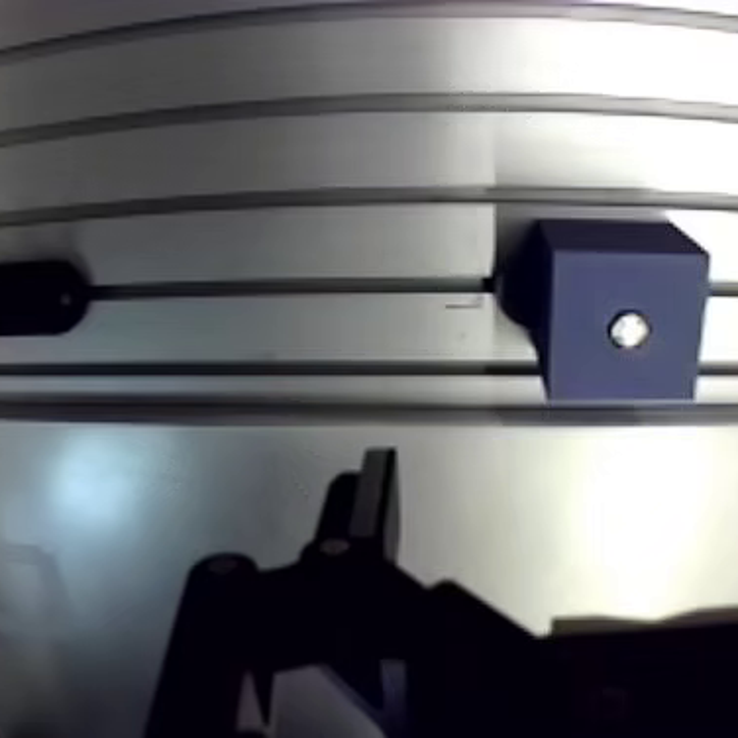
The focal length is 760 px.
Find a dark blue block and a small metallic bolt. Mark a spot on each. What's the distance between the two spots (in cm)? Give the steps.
Dark blue block: pixel (603, 269), depth: about 32.4 cm
Small metallic bolt: pixel (631, 328), depth: about 33.3 cm
Difference across the image: about 2.9 cm
Depth difference = 33.3 - 32.4 = 0.9 cm
Total distance = sqrt(difference across the image^2 + depth difference^2) = sqrt(2.9^2 + 0.9^2) = 3.0 cm
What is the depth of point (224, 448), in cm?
43.2
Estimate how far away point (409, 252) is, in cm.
39.1
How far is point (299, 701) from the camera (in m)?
0.52
